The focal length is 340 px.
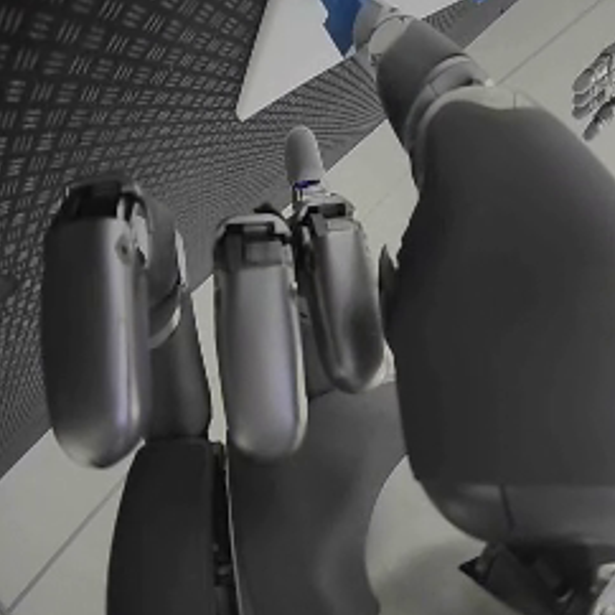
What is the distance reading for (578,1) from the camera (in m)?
0.929

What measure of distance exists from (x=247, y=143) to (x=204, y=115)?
90mm

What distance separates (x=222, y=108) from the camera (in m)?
0.165

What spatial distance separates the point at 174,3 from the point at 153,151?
0.258ft

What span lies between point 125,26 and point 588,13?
1823 millimetres

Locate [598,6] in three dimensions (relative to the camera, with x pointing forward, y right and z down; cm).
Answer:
(86.8, 126.3, -102.1)

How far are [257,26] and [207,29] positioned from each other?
0.030 meters

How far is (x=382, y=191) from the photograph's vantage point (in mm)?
1576

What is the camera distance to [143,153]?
146 mm

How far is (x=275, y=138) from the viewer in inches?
11.14

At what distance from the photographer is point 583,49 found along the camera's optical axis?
103.0cm

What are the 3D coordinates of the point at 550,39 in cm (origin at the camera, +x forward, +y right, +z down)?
(113.0, 114.5, -99.9)

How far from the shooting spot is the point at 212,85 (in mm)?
139

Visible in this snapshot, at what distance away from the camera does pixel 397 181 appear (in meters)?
1.583

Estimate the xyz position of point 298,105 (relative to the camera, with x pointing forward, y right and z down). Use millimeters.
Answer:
(255, -11, -126)

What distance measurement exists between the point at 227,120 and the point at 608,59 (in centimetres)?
39.1

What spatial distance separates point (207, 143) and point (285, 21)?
89mm

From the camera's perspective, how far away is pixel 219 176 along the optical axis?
261 millimetres
